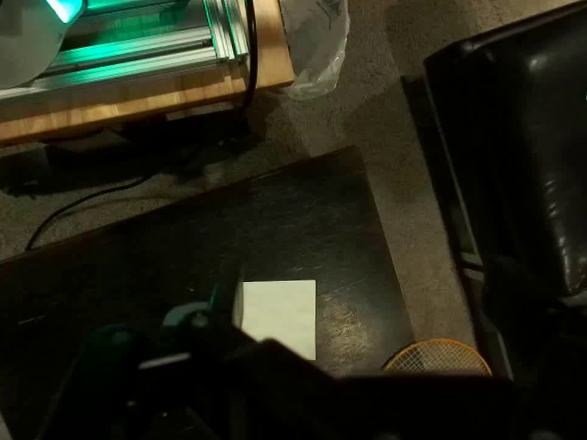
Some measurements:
- Could you check which is nearer to the camera, the point at column 295, row 305 or the point at column 99, row 215?
- The point at column 295, row 305
- Could you check which is nearer to the camera, the point at column 481, row 250 or the point at column 401, row 128?
- The point at column 481, row 250
- Could you check which is nearer to the camera, the point at column 342, row 140 or the point at column 510, row 222?
- The point at column 510, row 222
- How far does the camera sit from the point at column 375, row 170, in m? A rough figure will do.
- 1.3 metres
- Measure how far the point at column 99, row 215 and the point at column 342, row 140 are from each other. [m] A rough figure will do.
- 0.7 metres
- Could you work out the distance between the point at column 510, row 222 and the point at column 401, row 128, in m? A rough figure will do.
- 0.4 metres
- Distance, the point at column 375, row 170 to the point at column 295, row 305, in m? A rough figure will do.
- 0.6 metres
